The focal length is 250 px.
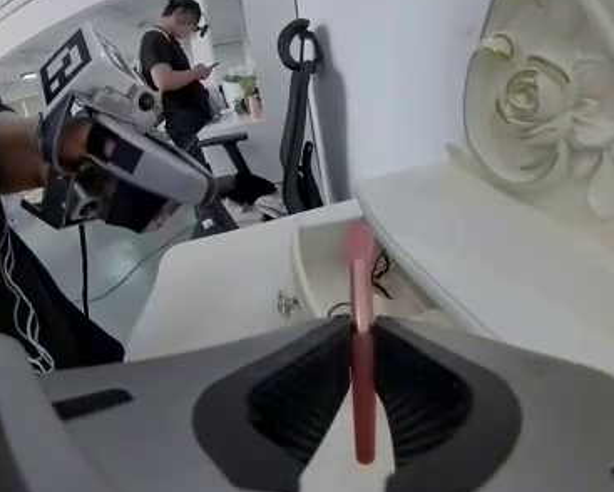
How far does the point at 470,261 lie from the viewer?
0.491 ft

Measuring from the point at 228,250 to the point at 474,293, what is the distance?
32.6 centimetres

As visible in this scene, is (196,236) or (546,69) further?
(196,236)

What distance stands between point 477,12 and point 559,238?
0.257 metres

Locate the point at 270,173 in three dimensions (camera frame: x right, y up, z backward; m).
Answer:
(-0.210, 0.393, -1.363)

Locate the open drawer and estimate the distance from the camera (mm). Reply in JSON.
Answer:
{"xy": [318, 255], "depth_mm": 278}

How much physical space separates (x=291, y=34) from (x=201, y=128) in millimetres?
992

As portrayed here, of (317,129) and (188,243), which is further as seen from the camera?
(317,129)

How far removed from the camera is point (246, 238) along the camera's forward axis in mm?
392

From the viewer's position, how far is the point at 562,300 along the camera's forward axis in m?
0.105

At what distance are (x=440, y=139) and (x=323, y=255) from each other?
0.245 metres

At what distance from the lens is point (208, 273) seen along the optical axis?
1.129 feet

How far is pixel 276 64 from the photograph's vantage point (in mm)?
1062

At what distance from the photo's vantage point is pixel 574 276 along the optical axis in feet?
0.369

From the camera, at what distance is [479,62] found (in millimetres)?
157

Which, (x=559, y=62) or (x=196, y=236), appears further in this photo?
(x=196, y=236)

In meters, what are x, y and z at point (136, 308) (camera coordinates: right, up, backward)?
(-1.023, -0.397, -1.451)

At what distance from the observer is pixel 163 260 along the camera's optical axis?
385 millimetres

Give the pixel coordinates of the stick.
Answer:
(360,348)
